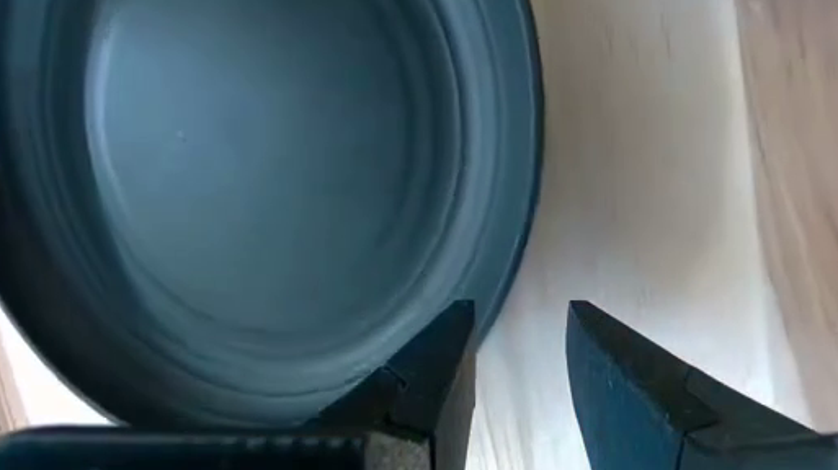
What's the image-vertical offset of the black plate at pixel (x=249, y=98) from the gripper's line in the wrist camera, in millimeters? Leave out the unit. Count up as positive.
39
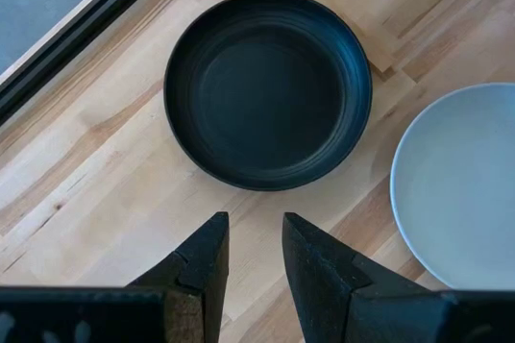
What's the image-vertical offset of the black plate at pixel (x=268, y=82) from the gripper's line in the wrist camera, in millimeters? Leave out the unit. Count up as positive.
34
